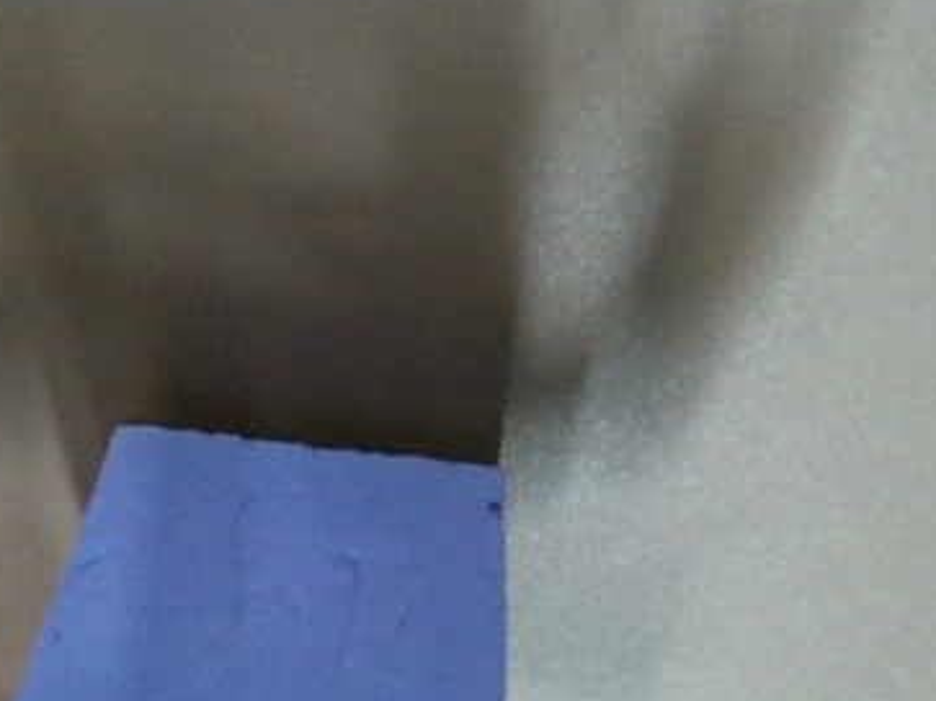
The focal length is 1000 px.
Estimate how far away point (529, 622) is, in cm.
17.4
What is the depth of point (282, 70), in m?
0.122
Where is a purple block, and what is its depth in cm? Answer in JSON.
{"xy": [266, 668], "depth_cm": 12.1}
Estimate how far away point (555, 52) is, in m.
0.117
